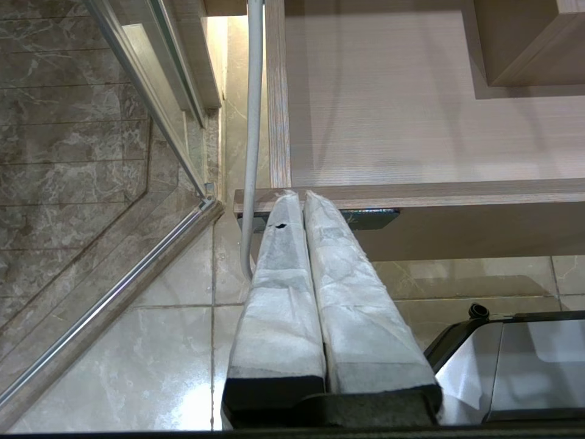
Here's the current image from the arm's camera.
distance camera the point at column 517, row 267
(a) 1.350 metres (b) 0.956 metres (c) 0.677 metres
c

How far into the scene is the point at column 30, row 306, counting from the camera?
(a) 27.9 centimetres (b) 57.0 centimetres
b

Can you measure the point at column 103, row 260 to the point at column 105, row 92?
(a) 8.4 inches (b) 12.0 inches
b

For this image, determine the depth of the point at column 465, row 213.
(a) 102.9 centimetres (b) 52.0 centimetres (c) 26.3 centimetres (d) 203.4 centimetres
c

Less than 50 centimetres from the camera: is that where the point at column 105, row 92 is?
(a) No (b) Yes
a

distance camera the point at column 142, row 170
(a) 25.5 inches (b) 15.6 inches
a

